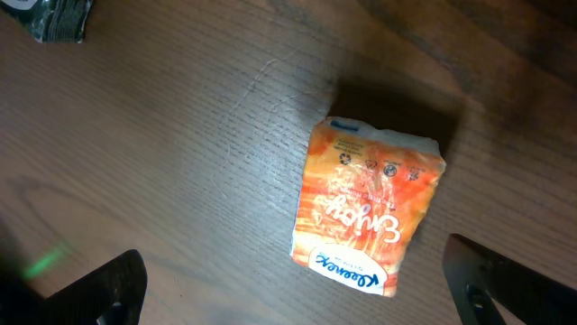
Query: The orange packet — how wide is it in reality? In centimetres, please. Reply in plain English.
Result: Side to side, the width of the orange packet is about 5.0 centimeters.
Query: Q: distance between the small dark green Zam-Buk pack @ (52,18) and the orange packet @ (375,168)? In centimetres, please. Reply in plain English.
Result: The distance of the small dark green Zam-Buk pack @ (52,18) from the orange packet @ (375,168) is about 17.2 centimeters.
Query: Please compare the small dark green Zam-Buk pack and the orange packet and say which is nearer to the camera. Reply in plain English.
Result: Looking at the small dark green Zam-Buk pack and the orange packet, the camera sits closer to the orange packet.
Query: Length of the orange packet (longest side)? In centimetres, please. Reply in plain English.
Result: The length of the orange packet is about 7.2 centimeters.
